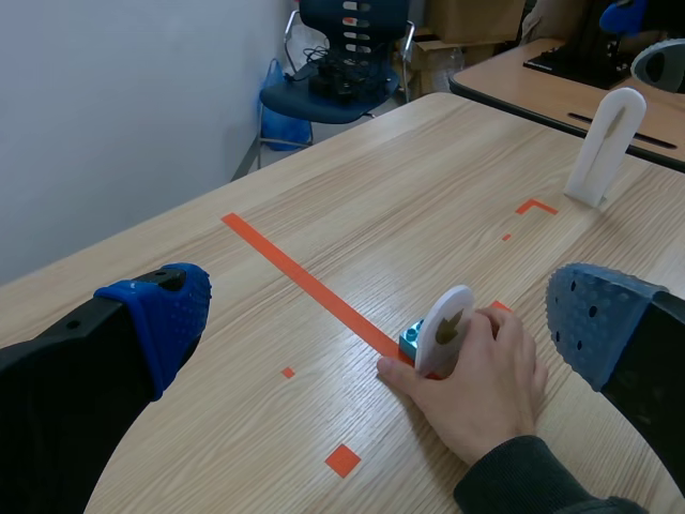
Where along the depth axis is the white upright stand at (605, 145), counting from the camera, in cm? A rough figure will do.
50 cm.

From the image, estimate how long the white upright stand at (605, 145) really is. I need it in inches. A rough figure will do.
6 in.

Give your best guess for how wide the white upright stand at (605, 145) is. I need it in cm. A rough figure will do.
5 cm.

